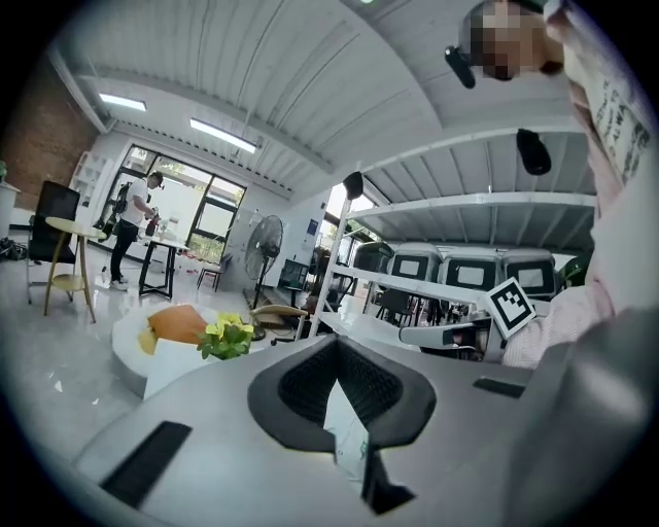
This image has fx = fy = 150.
The spot at pixel (x=323, y=190) lies at roughly 3.04 meters from the camera.
The spot at pixel (x=235, y=155) lies at roughly 2.31 meters from the camera.
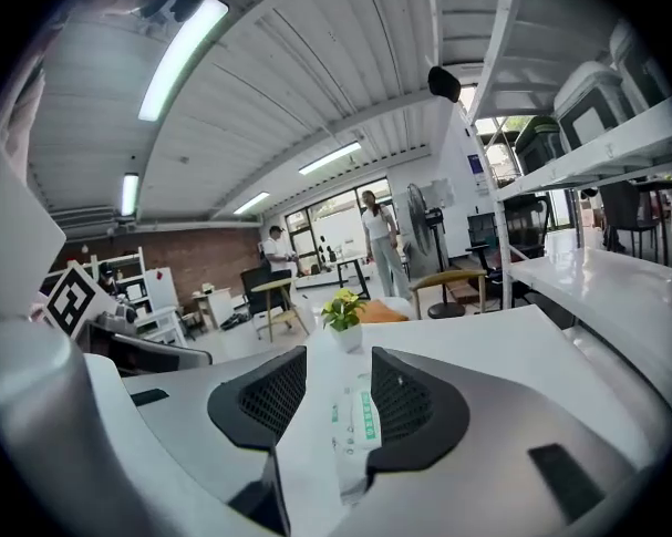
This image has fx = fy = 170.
The spot at pixel (x=249, y=165) lies at roughly 2.67 meters from the camera.
The spot at pixel (x=197, y=312) lies at roughly 3.33 meters from the camera.
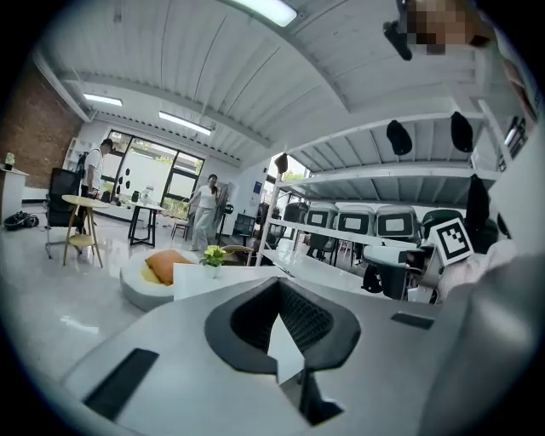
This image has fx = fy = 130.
The spot at pixel (x=296, y=262) lies at roughly 1.24 meters from the camera.
The spot at pixel (x=347, y=163) lies at roughly 1.36 meters from the camera.
